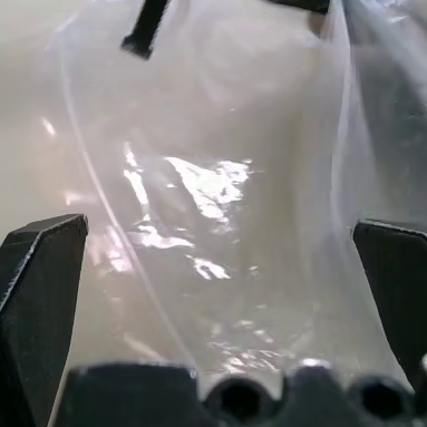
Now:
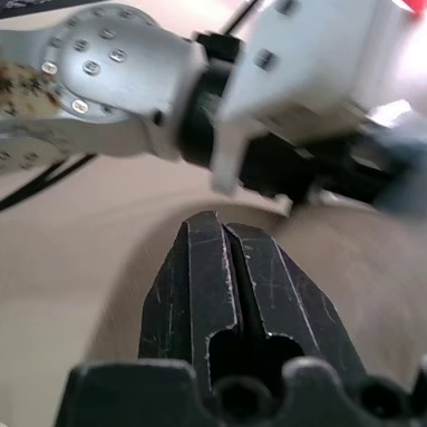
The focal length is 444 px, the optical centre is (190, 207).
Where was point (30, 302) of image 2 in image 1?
out of view
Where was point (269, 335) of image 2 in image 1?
on the gripper
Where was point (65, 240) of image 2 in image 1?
out of view
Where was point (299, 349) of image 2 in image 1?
on the gripper
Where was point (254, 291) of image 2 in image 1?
on the gripper
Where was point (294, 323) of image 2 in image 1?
on the gripper
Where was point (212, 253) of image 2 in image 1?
on the gripper
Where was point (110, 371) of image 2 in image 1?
on the gripper
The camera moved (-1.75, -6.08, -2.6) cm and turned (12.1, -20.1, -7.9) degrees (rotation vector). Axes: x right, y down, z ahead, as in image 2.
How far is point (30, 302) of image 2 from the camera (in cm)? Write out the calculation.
In image 1: out of view, so can't triangulate
Depth by eye ~ 25.8 cm
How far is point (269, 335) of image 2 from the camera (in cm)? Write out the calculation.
In image 1: it moves with the camera, so can't triangulate
Depth by eye ~ 6.3 cm
